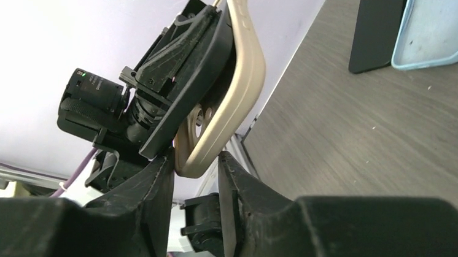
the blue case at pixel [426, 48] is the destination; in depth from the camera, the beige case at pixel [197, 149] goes farther
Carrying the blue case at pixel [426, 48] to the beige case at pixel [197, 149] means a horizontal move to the left in the frame.
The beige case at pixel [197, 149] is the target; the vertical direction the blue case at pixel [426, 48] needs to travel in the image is down.
